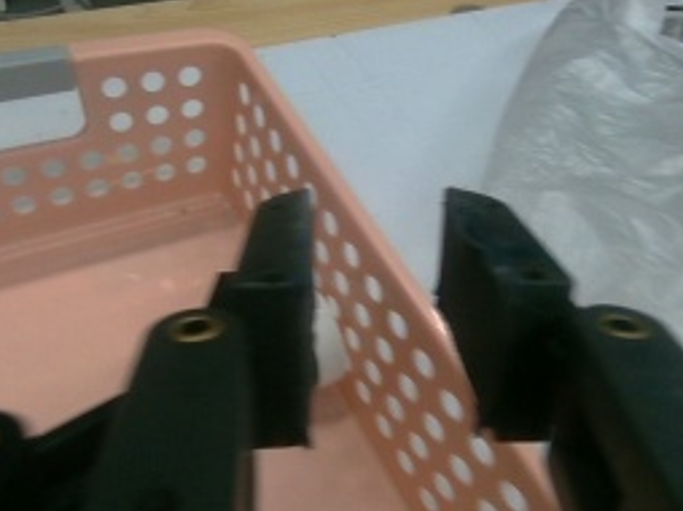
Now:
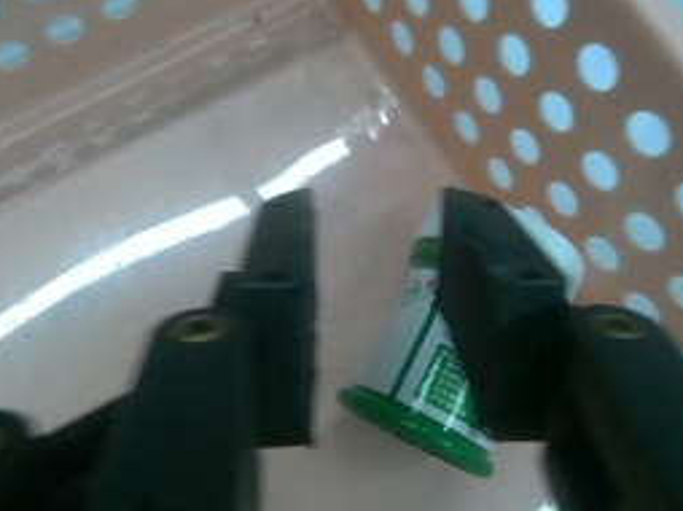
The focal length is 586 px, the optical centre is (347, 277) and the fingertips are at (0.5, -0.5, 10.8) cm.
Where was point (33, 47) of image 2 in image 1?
[38, 204]
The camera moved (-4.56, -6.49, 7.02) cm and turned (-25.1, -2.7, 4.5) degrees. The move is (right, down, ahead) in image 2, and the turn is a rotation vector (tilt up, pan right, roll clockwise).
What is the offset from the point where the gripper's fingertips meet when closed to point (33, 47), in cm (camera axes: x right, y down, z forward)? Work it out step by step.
Match in image 1: (38, 204)
Lens distortion: small
Without the rotation = (38, 204) rotated by (25.1, 2.7, -4.5) degrees = (11, -56)
Disparity in y = -56 - 47 = -103 px
Pixels from centre = -56 - 277 = -333 px
Depth = (focal length · move down - pixels from centre · move ahead) / disparity = (586 · (-6.49) - (-333) · 7.02) / (-103) = (-3803.14 - (-2337.66)) / (-103) = -1465.48 / (-103) = 14.2 cm
Right of the camera ≈ -7.7 cm
Down from the camera ≈ -5.7 cm
Offset = (right, down, depth) - fingertips = (-7.7, -5.7, 14.2) - (0.5, -0.5, 10.8) = (-8.2, -5.2, 3.4) cm
If I closed now, would that point be between the fingertips? no
